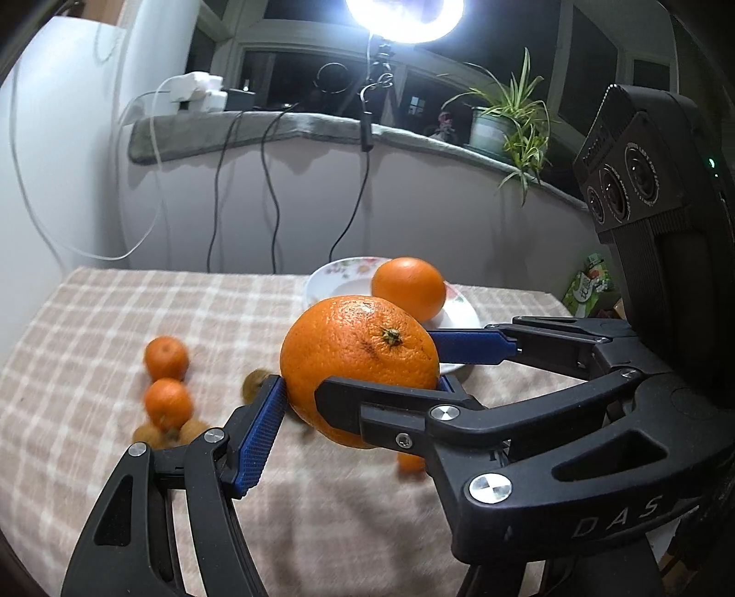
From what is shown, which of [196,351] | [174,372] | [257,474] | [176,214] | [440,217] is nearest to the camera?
[257,474]

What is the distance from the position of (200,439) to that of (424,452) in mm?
65

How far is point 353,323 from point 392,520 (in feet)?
0.427

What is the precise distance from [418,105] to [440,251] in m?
0.856

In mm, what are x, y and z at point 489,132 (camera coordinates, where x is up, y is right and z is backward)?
(378, 279, -485)

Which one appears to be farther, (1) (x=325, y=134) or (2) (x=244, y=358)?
(1) (x=325, y=134)

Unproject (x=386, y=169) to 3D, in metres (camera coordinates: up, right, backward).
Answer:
(0.235, 0.042, -0.448)

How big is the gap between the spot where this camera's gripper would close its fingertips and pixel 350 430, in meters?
0.044

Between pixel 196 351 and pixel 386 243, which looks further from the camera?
pixel 386 243

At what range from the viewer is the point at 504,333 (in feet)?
0.426

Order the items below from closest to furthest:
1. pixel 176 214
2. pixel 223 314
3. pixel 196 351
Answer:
pixel 196 351
pixel 223 314
pixel 176 214

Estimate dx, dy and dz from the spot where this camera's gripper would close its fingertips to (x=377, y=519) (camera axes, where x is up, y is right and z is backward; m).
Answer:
(-0.096, 0.010, -0.005)

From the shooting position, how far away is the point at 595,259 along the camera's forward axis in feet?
2.104

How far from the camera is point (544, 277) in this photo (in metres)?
0.686

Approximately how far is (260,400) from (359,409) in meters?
0.040

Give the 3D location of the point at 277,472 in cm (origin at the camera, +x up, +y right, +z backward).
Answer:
(-10.7, -5.4, -15.2)

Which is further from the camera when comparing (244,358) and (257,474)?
(244,358)

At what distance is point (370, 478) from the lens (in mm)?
161

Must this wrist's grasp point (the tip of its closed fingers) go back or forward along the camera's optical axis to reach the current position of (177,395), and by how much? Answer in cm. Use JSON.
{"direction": "forward", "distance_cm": 2.0}

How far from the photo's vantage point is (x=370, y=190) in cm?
46.7

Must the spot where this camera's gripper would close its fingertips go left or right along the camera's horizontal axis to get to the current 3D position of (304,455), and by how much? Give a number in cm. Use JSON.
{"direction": "left", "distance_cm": 3.8}

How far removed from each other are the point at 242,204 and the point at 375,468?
1.460 ft

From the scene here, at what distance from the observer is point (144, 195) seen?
36.8 cm

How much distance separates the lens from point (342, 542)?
12.0 centimetres

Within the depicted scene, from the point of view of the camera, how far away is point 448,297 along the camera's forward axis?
313mm

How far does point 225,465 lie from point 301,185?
45.3 centimetres

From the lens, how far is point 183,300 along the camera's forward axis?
25.9cm
